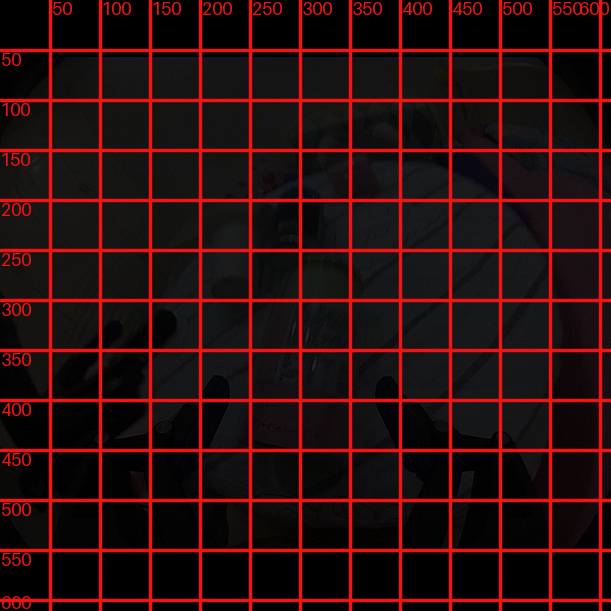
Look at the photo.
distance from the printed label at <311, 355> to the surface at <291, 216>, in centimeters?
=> 16.9cm.
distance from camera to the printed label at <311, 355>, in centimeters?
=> 12.6cm.
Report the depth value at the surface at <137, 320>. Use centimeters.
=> 158.4cm.
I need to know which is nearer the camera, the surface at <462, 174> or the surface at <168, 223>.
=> The surface at <462, 174>.
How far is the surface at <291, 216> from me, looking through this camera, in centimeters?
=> 23.5cm.
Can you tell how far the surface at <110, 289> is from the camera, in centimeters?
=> 135.7cm.
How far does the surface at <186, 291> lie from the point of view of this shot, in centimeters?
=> 35.4cm.
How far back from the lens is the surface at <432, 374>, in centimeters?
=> 14.0cm.
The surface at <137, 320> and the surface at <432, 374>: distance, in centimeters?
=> 203.0cm.
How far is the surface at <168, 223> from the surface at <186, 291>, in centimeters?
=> 192.9cm.
